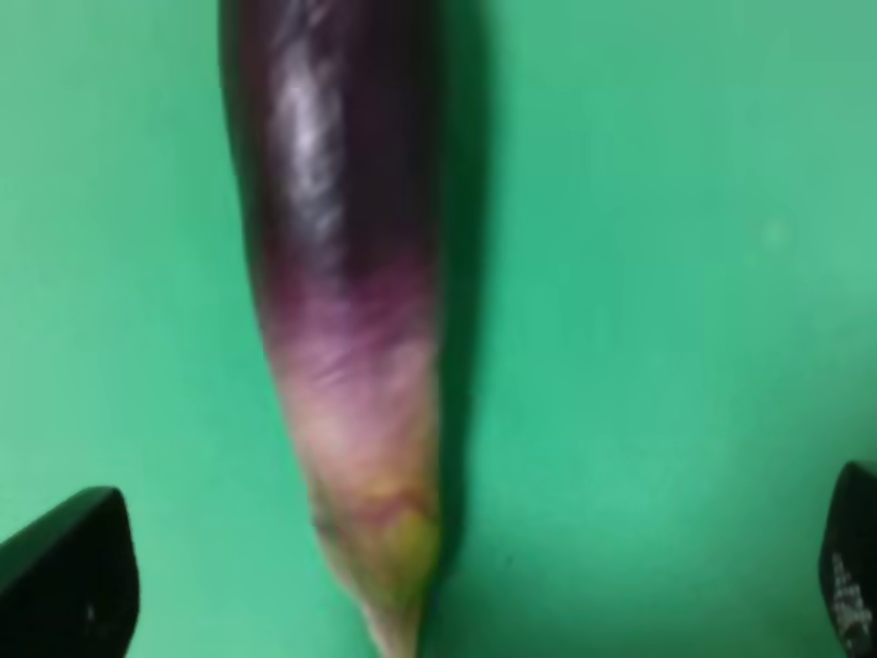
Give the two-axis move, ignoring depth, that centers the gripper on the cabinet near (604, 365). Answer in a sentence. I'd need a view that shows the cabinet, and this one doesn't.
In the wrist view, how should the gripper be shifted to sit in line with the eggplant near (350, 303)? Answer in a sentence. Shift 2.1cm to the left and 2.1cm up.
